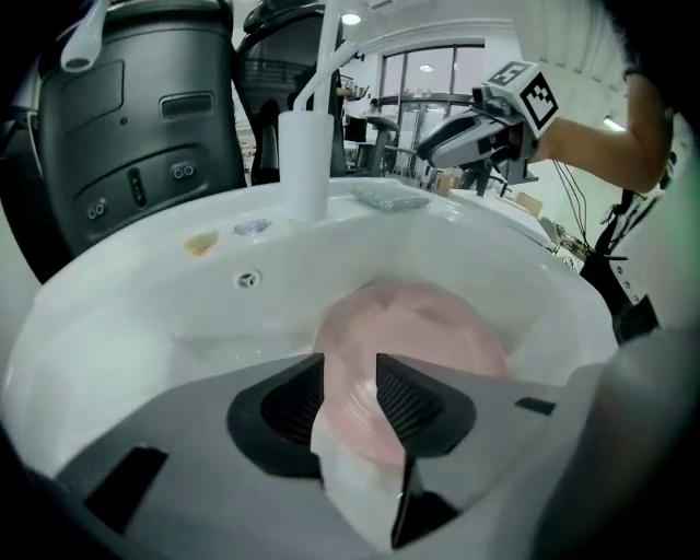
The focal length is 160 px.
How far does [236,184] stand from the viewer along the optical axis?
389 millimetres

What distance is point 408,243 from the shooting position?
0.305 meters

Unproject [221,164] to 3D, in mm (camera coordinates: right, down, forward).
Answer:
(-334, -292, 317)

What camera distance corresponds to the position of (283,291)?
191mm

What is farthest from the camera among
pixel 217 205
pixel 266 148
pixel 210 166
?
pixel 266 148

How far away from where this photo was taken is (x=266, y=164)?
1.609 feet

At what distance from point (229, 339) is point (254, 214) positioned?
157mm

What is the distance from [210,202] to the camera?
0.164 meters

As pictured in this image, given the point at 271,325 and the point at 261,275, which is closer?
the point at 261,275

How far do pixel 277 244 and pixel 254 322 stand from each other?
9.9 centimetres

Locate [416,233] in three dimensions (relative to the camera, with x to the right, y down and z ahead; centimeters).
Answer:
(12.7, -8.2, 29.9)

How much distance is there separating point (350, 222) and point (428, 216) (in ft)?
0.542

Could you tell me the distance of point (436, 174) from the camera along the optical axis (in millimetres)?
3291

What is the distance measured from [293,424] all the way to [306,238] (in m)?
0.171

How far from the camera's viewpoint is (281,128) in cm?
12.5

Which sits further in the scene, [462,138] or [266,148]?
[266,148]

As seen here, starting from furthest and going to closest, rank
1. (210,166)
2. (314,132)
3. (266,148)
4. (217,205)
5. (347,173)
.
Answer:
(347,173), (266,148), (210,166), (217,205), (314,132)

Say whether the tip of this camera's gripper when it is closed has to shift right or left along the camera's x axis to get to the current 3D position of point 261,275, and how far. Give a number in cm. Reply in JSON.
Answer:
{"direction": "left", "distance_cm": 10.2}

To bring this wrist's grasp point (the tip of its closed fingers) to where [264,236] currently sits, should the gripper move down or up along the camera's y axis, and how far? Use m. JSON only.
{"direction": "up", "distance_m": 0.095}

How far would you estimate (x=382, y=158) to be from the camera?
2.055 feet

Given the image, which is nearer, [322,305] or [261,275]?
[261,275]

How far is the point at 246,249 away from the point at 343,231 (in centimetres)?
11.9

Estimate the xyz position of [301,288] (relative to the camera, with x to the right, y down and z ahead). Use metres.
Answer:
(-0.061, 0.015, 0.205)

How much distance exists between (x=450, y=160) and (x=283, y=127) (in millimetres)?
193

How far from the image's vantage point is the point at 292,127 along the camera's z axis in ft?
0.400

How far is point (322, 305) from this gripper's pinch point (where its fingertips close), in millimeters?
136

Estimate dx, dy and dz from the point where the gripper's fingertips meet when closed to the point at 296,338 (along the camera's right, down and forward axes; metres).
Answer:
(-0.084, 0.037, 0.114)
